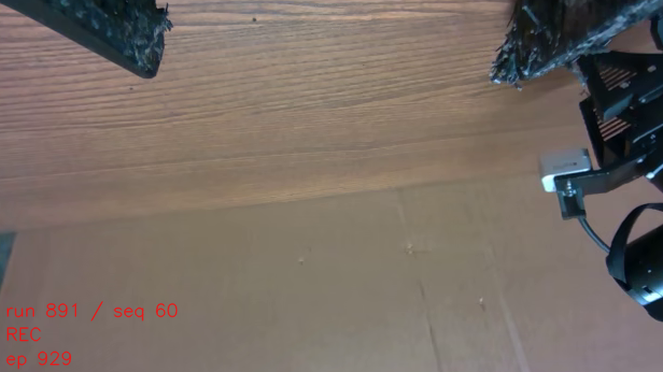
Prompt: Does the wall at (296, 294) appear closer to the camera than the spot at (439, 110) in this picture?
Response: no

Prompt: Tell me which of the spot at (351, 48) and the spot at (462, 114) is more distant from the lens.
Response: spot at (462, 114)

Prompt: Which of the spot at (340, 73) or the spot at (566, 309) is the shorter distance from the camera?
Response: spot at (340, 73)

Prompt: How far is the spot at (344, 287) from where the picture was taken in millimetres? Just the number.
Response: 578

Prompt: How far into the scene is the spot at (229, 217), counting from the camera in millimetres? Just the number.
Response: 619

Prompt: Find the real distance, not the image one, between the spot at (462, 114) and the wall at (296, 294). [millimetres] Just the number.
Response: 372

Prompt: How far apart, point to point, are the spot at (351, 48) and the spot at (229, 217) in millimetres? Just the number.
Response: 395

